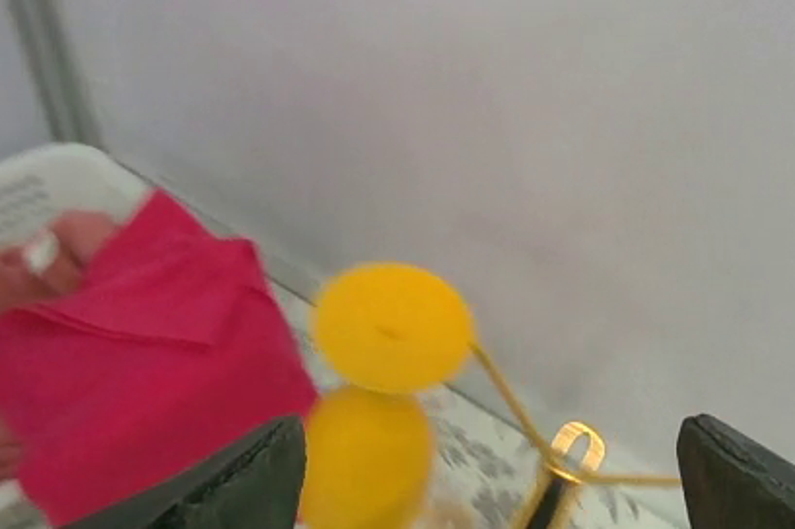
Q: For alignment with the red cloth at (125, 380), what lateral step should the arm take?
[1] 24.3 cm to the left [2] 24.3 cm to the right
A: [1]
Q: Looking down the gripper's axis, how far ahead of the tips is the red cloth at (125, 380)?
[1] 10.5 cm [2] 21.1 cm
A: [2]
